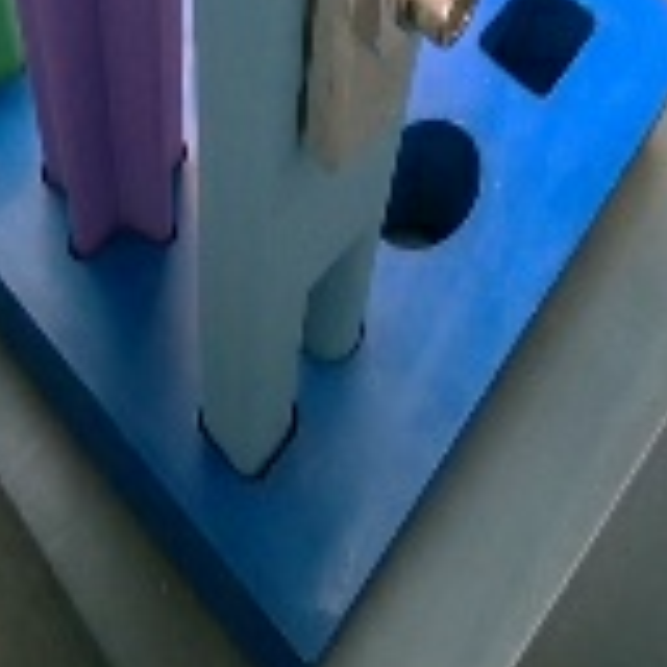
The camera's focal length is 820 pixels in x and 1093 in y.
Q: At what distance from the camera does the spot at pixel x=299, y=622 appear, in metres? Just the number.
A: 0.208
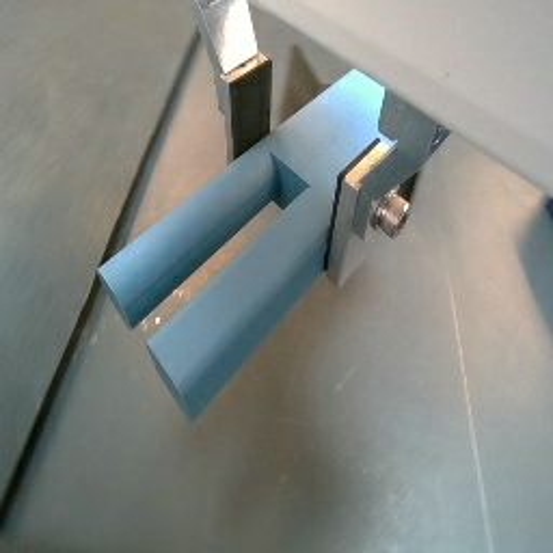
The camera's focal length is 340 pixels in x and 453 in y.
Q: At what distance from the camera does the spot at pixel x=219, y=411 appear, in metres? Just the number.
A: 0.204
